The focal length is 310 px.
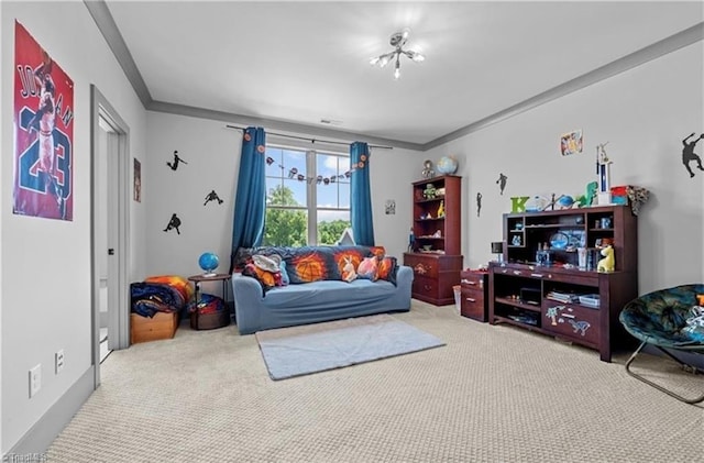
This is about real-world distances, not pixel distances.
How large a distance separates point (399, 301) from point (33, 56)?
369 centimetres

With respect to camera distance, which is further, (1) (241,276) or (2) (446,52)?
(1) (241,276)

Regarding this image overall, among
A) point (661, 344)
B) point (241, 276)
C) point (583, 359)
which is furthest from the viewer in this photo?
point (241, 276)

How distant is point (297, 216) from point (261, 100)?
165 centimetres

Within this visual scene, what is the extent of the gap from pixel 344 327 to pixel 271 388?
1371 mm

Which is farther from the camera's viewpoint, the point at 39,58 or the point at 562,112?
the point at 562,112

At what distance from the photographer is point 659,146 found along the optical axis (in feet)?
8.62

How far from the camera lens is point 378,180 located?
16.6 feet

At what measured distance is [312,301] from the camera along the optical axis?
137 inches

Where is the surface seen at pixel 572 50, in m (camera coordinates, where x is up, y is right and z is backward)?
(1.55, 1.89, -2.64)

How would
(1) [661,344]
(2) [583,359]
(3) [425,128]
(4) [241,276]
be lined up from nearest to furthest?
(1) [661,344] → (2) [583,359] → (4) [241,276] → (3) [425,128]

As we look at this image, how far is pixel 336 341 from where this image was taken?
2.94 metres

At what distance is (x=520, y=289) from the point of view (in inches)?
136

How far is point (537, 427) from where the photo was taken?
1648 millimetres

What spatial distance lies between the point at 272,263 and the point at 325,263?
30.1 inches

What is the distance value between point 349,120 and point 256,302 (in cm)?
270

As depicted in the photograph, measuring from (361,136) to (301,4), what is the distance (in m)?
2.85

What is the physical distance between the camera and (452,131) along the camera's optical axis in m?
4.77

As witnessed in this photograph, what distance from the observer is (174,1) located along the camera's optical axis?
2.07 metres

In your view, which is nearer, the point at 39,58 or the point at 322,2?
the point at 39,58

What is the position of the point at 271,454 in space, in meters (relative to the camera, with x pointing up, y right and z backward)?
(-1.06, -0.38, -1.47)

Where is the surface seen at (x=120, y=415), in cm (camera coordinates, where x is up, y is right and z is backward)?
(-107, -135, -179)

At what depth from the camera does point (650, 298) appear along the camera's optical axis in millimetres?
2375
